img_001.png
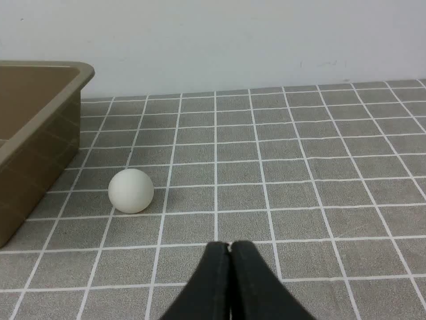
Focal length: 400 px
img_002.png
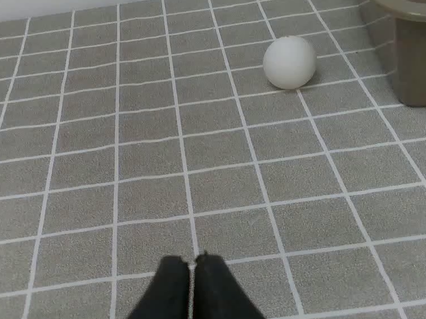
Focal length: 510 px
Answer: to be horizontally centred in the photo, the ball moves left.
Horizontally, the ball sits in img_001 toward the left.
